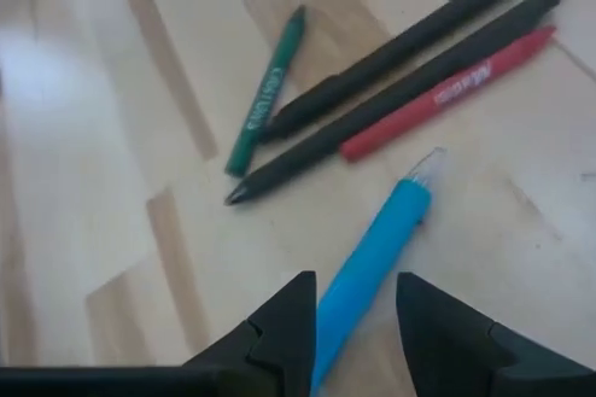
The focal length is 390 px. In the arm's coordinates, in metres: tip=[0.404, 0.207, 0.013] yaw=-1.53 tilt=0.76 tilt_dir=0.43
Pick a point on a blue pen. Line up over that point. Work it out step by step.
Blue pen: pixel (373, 258)
Going straight down, the gripper lands at: (373, 295)
Gap right in the picture: about 0.001 m
Gap up in the picture: about 0.011 m
Picture right, in the arm's axes = (cos(yaw), sin(yaw)) = (cos(-1.53), sin(-1.53)) = (0.041, -0.999)
Picture up, in the arm's axes = (-sin(yaw), cos(yaw)) = (0.999, 0.041)
Move = gap right * picture right + gap up * picture up = 0.001 * (0.041, -0.999) + 0.011 * (0.999, 0.041) = (0.011, -0.001) m
Goal = tip + move = (0.404, 0.207) + (0.011, -0.001) = (0.415, 0.206) m
Length of the move = sqrt(0.011^2 + (-0.001)^2) = 0.011 m
Lined up already (within 0.02 m)? 0.011 < 0.02, so yes
